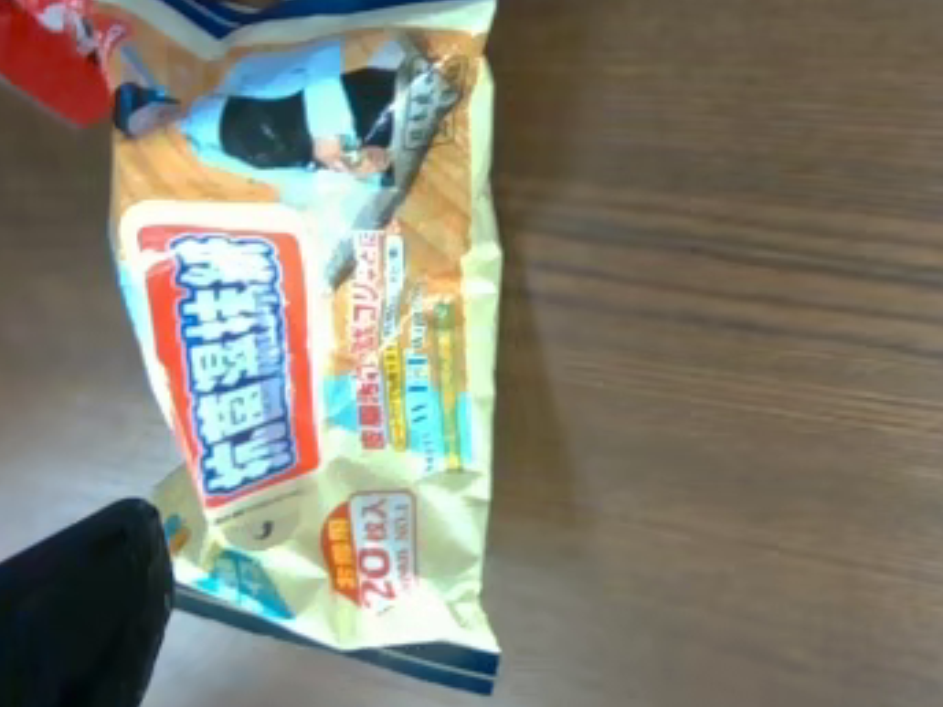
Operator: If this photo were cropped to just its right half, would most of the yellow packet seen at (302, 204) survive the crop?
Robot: no
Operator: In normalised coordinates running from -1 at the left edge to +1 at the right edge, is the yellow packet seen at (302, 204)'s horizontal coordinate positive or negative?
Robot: negative
